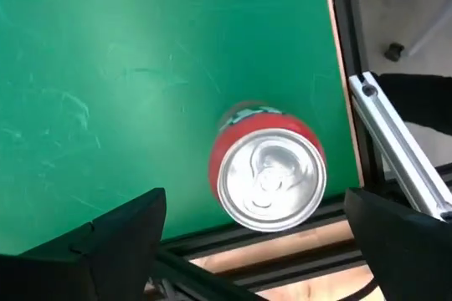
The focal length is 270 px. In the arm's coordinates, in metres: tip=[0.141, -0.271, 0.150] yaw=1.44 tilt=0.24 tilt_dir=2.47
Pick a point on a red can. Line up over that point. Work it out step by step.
Red can: pixel (266, 166)
Spot straight below the gripper: (239, 175)
Error right in the picture ≈ 0.015 m
Error up in the picture ≈ 0.005 m
Picture right, in the arm's axes = (cos(yaw), sin(yaw)) = (cos(1.44), sin(1.44)) = (0.130, 0.991)
Picture up, in the arm's axes = (-sin(yaw), cos(yaw)) = (-0.991, 0.130)
Move = error right × picture right + error up × picture up = 0.015 × (0.130, 0.991) + 0.005 × (-0.991, 0.130) = (-0.003, 0.016) m
Goal = tip + move = (0.141, -0.271) + (-0.003, 0.016) = (0.138, -0.255) m
Length of the move = √((-0.003)² + 0.016²) = 0.016 m
Lined up to begin with (within 0.02 m)? 0.016 < 0.02, so yes
